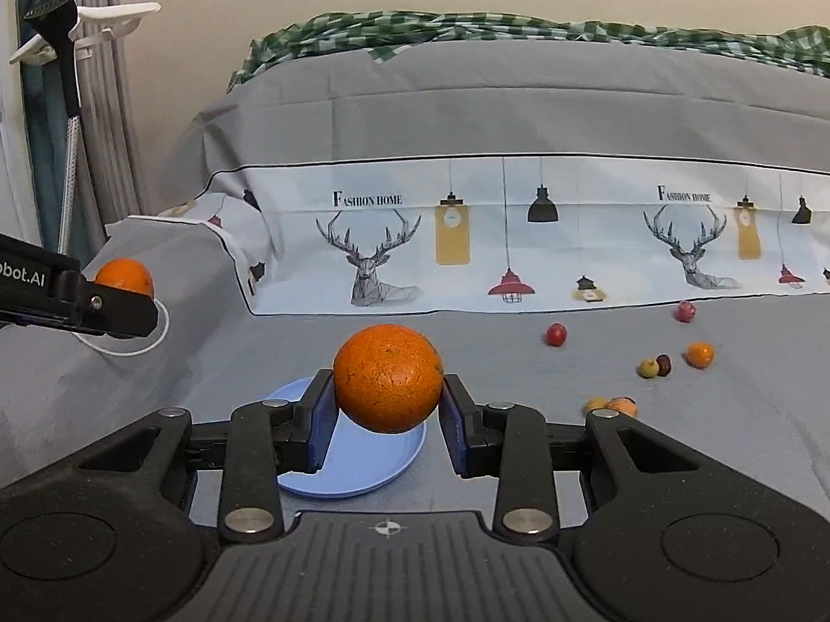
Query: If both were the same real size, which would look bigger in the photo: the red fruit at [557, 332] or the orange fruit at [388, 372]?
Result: the orange fruit
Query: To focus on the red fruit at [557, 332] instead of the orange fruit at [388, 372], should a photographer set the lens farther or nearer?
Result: farther
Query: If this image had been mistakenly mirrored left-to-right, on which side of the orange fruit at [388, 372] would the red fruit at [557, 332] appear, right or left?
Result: left
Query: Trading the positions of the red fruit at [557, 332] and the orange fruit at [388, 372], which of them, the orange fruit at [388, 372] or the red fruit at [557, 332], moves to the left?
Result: the red fruit
